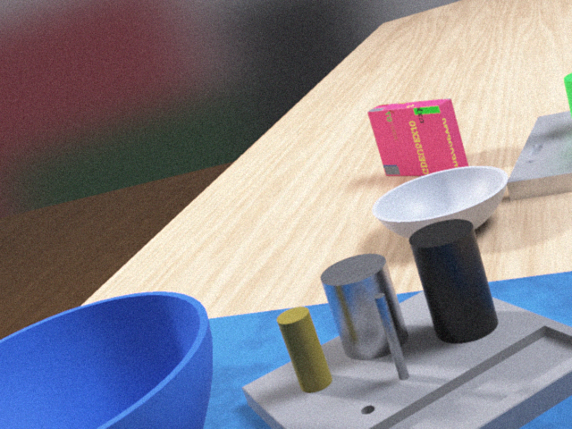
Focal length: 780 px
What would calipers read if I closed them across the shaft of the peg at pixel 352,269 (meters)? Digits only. 0.04
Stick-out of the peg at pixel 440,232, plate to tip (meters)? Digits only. 0.05
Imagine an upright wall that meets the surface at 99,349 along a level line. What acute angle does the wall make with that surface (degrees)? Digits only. 24
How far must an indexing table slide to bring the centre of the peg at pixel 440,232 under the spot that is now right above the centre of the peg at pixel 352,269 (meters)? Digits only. 0.05
